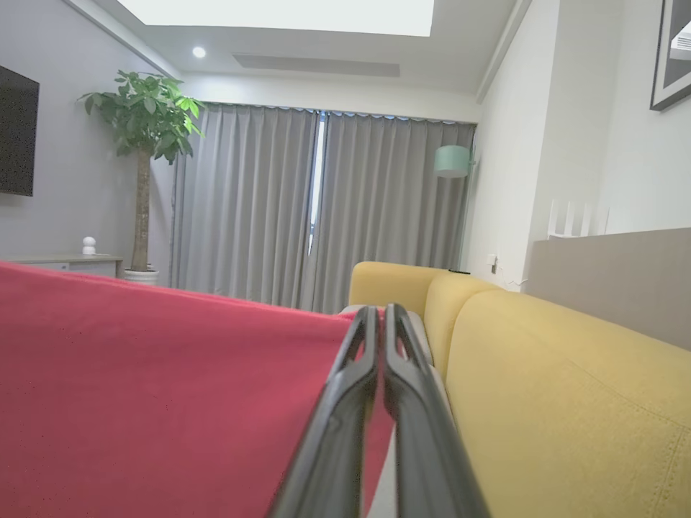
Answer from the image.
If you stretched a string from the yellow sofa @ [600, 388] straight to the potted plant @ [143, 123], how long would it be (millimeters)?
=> Straight line: 3377 mm.
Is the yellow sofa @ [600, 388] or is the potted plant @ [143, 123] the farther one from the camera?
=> It's the potted plant.
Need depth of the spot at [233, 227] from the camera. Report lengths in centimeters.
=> Approximately 381.1 cm.
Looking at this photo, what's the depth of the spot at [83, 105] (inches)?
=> Close to 110.5 in.
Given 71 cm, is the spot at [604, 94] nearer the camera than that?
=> No
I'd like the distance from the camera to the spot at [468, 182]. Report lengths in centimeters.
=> The depth is 337.9 cm.
